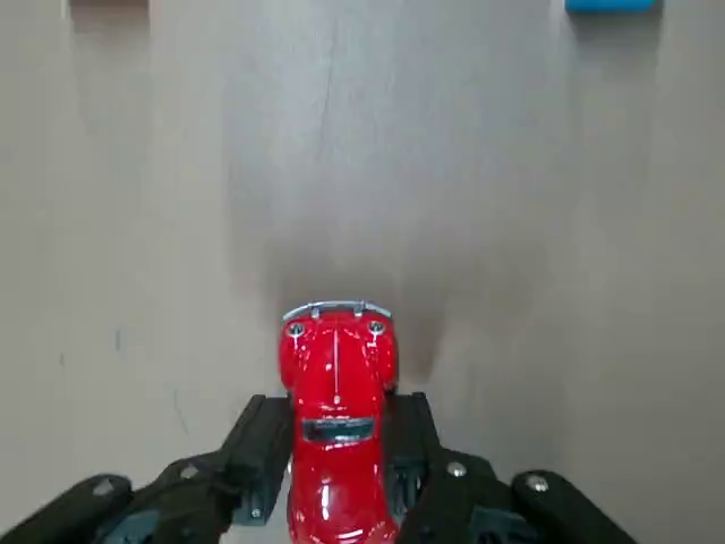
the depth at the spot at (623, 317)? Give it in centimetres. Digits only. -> 18.3
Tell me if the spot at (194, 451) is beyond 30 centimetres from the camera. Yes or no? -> No
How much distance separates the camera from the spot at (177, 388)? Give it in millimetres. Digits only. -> 194
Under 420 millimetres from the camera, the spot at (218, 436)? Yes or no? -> Yes
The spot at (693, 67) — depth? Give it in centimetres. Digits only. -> 17.0
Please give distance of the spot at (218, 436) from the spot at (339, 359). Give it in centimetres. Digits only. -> 9.1
